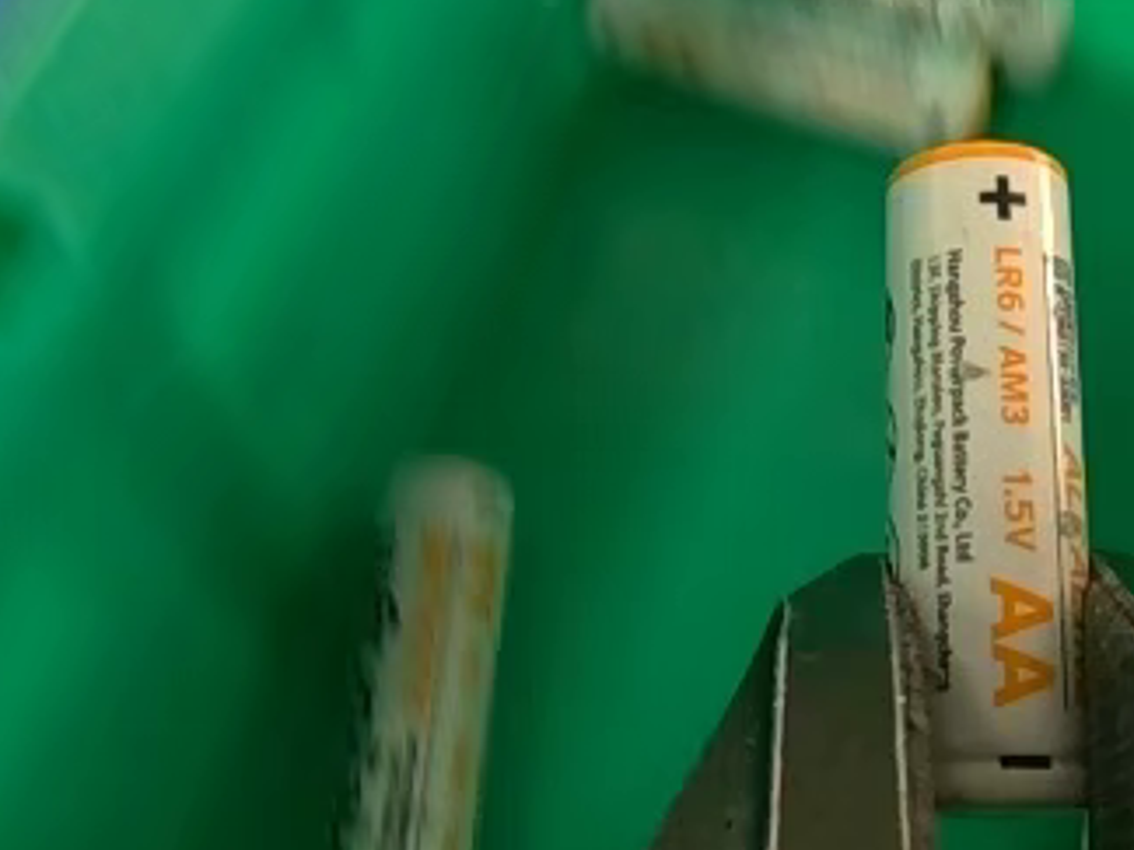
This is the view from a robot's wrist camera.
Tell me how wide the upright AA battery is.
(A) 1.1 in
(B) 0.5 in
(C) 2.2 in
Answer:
(B) 0.5 in
